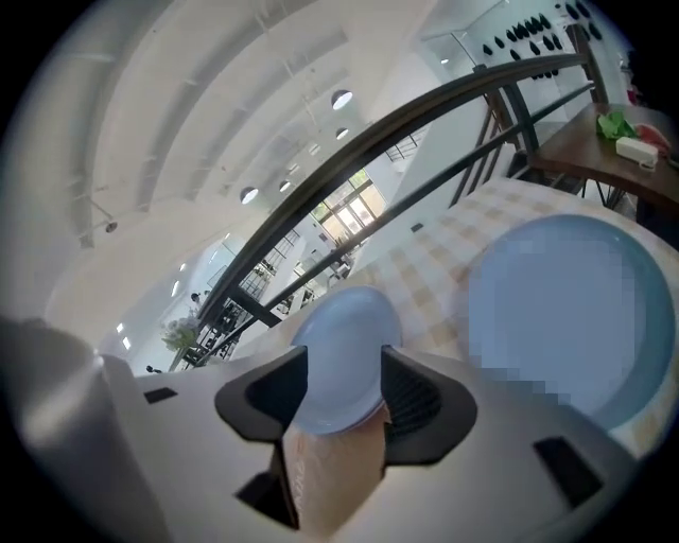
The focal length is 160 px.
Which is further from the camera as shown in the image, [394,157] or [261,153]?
[394,157]

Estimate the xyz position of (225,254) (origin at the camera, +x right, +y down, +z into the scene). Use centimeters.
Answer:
(-449.8, -61.1, 530.1)

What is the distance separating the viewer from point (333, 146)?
5.70 metres

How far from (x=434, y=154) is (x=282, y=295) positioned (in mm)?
2193

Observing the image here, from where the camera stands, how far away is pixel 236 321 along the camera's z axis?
11.514ft

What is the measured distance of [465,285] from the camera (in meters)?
0.20

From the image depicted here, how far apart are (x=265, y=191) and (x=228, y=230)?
10.509 ft

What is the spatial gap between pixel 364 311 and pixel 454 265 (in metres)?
0.17

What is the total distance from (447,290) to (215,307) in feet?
3.05

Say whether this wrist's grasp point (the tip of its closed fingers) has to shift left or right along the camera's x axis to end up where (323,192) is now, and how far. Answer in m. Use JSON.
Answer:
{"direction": "left", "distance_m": 0.051}

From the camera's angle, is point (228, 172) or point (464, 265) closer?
point (464, 265)

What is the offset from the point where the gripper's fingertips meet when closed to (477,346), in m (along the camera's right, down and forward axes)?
(0.143, 0.024, 0.018)

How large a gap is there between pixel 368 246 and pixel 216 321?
12.047ft

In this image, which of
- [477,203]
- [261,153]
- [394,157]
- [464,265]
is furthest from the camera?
[394,157]

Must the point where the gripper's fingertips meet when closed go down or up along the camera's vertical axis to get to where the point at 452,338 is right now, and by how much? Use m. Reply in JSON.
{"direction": "down", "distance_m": 0.032}

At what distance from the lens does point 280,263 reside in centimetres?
603.0

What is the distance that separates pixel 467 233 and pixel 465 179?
218.9cm

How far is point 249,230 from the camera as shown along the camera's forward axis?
17.661 ft

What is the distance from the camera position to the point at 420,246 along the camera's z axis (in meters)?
0.33

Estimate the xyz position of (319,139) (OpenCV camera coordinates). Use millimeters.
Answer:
(-967, -5400, 5509)

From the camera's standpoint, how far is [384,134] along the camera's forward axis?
0.34 meters

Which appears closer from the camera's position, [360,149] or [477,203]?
[477,203]

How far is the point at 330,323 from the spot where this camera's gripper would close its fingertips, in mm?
228

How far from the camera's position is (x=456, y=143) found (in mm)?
1410

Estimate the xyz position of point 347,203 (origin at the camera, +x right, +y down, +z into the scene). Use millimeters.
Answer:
(219, -3512, 8023)

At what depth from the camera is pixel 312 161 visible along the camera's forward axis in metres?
5.36

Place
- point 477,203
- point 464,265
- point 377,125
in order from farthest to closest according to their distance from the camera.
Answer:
point 377,125 → point 477,203 → point 464,265
